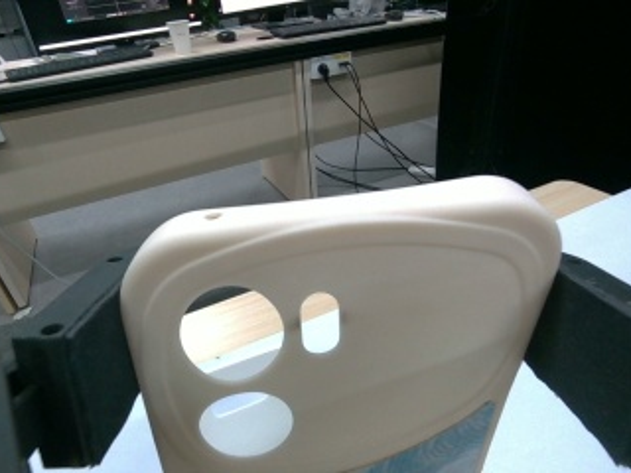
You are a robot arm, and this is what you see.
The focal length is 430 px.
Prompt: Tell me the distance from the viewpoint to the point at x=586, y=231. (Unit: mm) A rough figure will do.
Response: Approximately 525 millimetres

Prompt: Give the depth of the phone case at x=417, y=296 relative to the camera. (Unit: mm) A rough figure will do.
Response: Approximately 79 millimetres

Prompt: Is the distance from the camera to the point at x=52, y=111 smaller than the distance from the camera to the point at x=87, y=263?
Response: Yes

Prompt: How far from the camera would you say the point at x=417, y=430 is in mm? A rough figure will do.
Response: Approximately 93 millimetres

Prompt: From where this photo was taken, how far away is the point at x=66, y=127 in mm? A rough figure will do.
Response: Approximately 1339 millimetres

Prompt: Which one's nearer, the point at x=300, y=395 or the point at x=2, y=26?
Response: The point at x=300, y=395

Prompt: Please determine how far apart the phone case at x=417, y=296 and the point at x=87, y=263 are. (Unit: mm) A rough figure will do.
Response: Approximately 1932 millimetres

